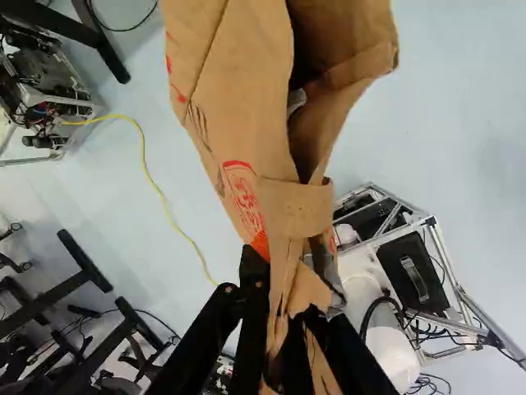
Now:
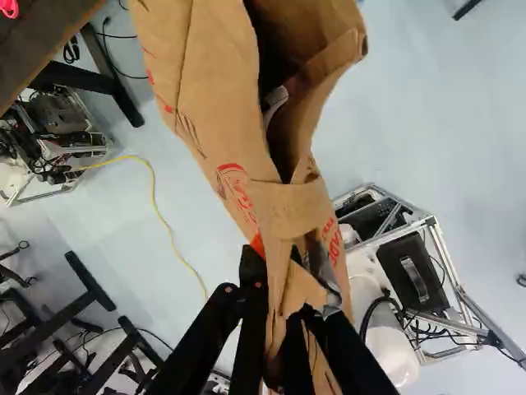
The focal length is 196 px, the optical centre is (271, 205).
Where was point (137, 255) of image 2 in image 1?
[131, 228]
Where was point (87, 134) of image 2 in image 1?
[72, 89]
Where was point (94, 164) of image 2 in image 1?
[81, 123]
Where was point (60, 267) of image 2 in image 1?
[53, 246]
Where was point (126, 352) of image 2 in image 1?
[125, 336]
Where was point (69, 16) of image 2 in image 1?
out of view
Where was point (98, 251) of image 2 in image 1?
[91, 227]
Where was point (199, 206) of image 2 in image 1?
[192, 167]
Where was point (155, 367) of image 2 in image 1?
[156, 351]
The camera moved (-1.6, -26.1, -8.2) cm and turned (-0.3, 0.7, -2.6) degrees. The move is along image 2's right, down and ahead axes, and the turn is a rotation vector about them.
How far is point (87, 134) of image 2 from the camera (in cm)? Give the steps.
In image 1: (72, 89)
Lens distortion: too large to triangulate
Depth by eye ≈ 103.5 cm
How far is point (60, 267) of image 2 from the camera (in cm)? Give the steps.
In image 1: (53, 246)
Lens distortion: too large to triangulate
Depth by eye ≈ 158.8 cm
